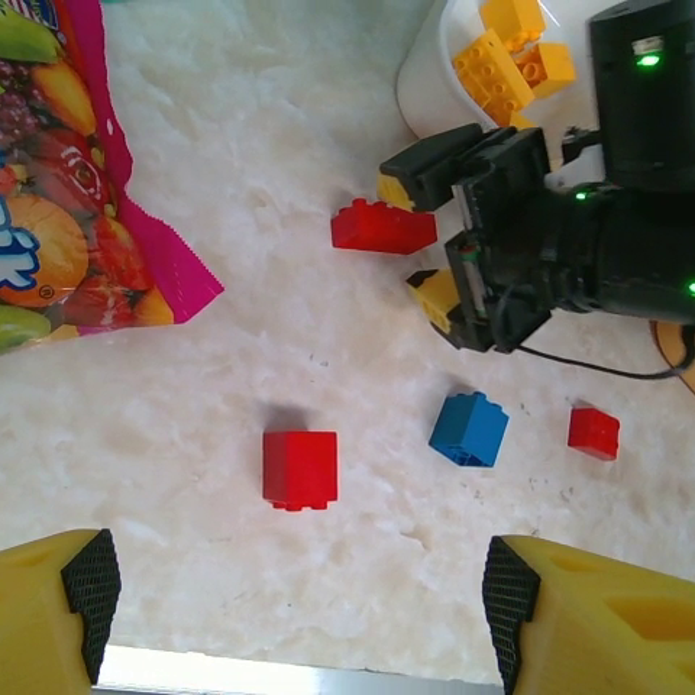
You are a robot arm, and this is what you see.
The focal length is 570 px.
1. Which is nearer the left edge of the frame, the small red brick near (x=594, y=432) or the blue plastic brick near (x=469, y=429)?
A) the blue plastic brick
B) the small red brick
A
2. Which direction should a lid resting on the red cube-shaped brick near (x=300, y=468) be shifted in the image to cover the small red brick near (x=594, y=432) instead, right or left?
A) right
B) left
A
3. If a zoomed-in crop is centered on the blue plastic brick near (x=469, y=429) and I want it on the red cube-shaped brick near (x=300, y=468) instead, which way do I slide the crop, right or left?
A) right
B) left
B
